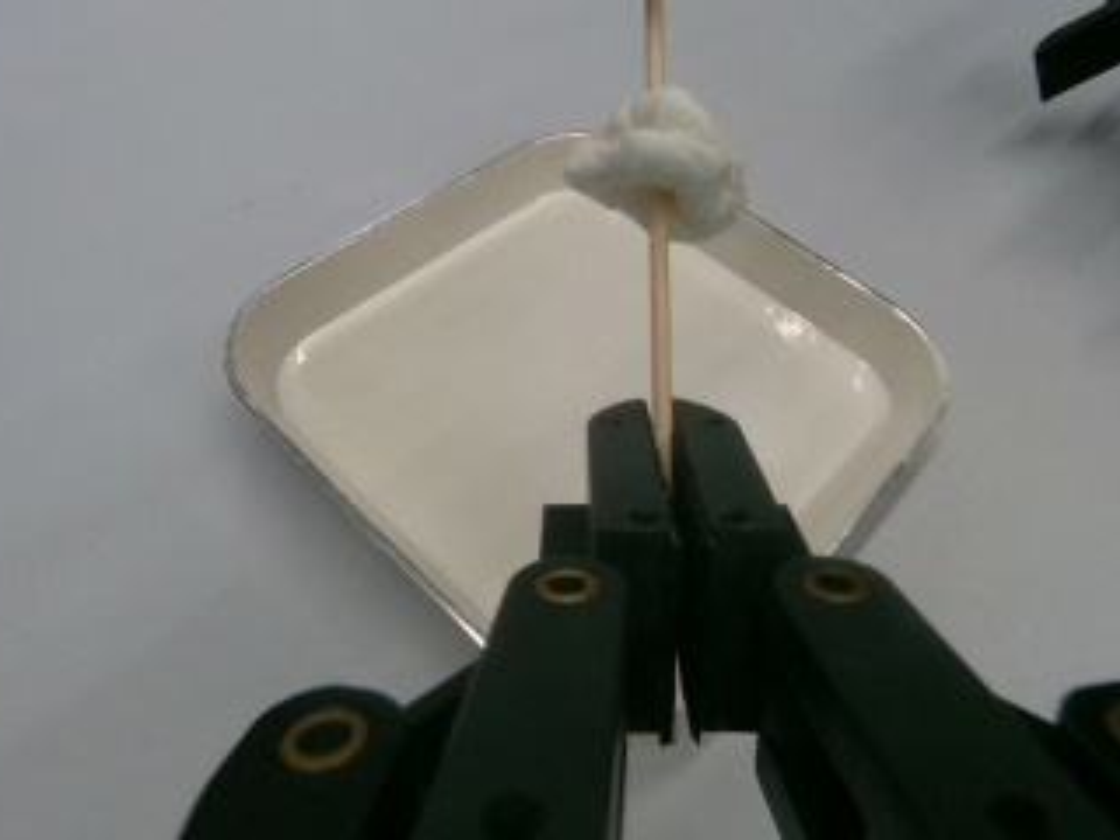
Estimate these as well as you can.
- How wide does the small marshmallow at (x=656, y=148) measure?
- 2.6 cm.
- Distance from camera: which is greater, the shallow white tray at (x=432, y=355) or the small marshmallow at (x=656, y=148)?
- The shallow white tray.
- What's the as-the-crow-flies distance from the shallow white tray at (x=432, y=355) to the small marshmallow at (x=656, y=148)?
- 11.1 cm.
